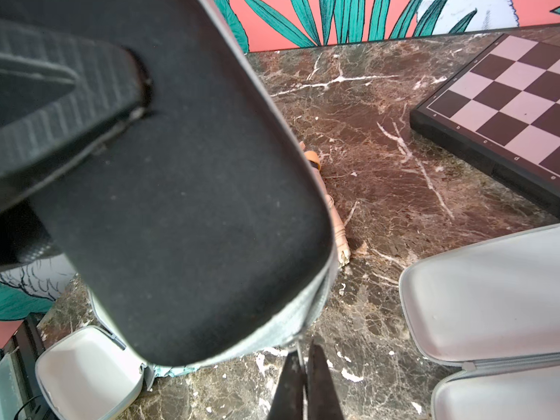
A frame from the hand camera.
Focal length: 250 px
the point at (490, 61) range from camera (inches) = 11.1
camera-to-point at (79, 398) distance (inches) = 12.6
additional distance the point at (21, 282) beyond the point at (372, 160) (inches) = 7.5
the point at (21, 282) to the point at (42, 305) dist (inches) = 2.2
